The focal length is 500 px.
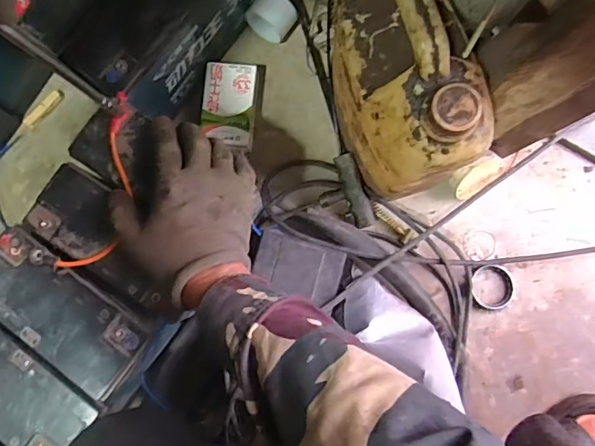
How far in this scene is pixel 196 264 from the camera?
415mm

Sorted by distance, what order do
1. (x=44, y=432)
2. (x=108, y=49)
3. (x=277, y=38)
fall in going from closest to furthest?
(x=44, y=432)
(x=108, y=49)
(x=277, y=38)

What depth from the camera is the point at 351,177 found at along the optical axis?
2.012 ft

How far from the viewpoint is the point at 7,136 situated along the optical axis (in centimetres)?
63.6

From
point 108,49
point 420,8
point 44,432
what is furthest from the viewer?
point 108,49

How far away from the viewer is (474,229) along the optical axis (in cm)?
64.8

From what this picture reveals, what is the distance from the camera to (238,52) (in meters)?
0.66

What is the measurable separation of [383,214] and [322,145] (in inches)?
4.74

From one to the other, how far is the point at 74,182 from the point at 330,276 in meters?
0.29

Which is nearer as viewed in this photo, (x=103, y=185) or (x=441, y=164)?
(x=441, y=164)

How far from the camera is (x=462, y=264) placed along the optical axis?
2.026 feet

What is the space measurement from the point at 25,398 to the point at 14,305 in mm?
84

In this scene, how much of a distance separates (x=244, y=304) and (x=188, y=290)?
6.3 cm

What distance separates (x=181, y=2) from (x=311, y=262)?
1.030 feet

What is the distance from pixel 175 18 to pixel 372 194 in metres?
0.31

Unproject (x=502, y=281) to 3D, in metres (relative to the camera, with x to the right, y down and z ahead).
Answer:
(0.259, 0.074, 0.639)

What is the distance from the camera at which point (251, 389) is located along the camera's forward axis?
1.165 feet

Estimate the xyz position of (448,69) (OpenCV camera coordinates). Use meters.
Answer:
(0.122, -0.125, 0.400)

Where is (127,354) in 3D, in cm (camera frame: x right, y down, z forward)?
(-15.9, 12.1, 46.4)

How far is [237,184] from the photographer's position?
1.498 ft

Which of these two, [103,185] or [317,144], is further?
[317,144]

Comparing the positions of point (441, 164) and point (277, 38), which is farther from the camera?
point (277, 38)

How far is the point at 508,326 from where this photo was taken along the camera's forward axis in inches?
25.06
